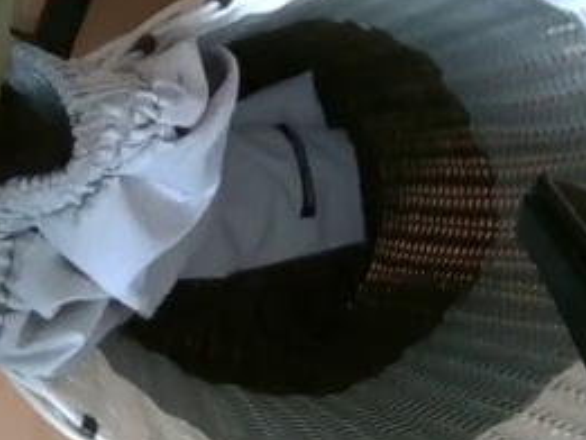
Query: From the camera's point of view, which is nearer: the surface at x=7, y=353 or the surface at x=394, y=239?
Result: The surface at x=7, y=353.
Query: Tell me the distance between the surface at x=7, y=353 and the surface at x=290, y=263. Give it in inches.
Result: Approximately 19.8 in.
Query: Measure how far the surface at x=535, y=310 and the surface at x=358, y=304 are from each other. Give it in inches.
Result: Approximately 8.5 in.
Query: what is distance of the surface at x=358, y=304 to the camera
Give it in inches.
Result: Approximately 30.2 in.
